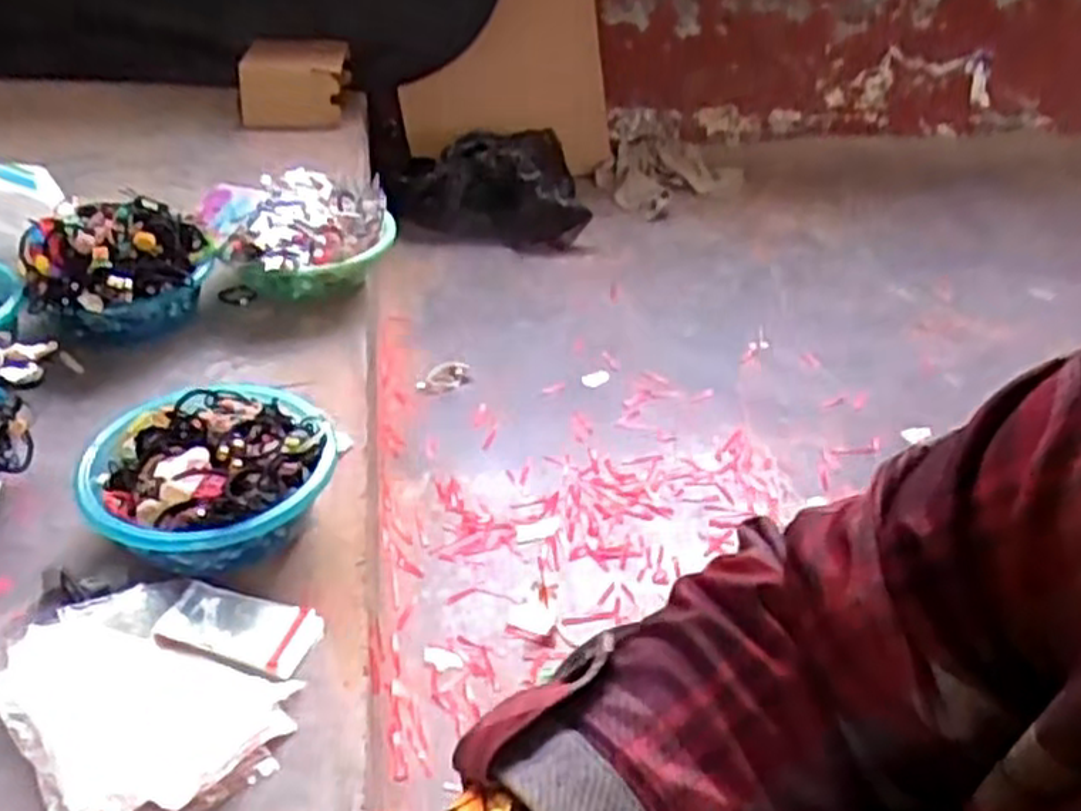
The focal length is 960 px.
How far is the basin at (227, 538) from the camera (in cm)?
88.9
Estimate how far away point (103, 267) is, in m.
1.083
